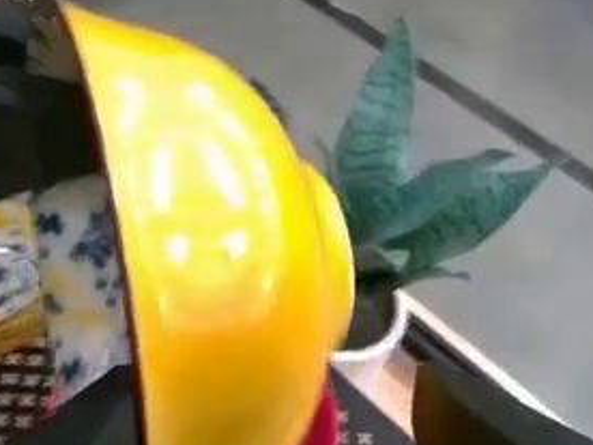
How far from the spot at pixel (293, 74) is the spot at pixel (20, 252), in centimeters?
Approximately 200.0 cm

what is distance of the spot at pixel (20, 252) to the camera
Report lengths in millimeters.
Approximately 317 mm

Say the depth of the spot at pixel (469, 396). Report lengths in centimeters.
Approximately 9.2 cm

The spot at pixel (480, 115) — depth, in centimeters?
Approximately 224.5 cm

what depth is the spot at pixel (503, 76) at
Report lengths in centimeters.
Approximately 239.2 cm

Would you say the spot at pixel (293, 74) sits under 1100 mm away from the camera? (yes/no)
No

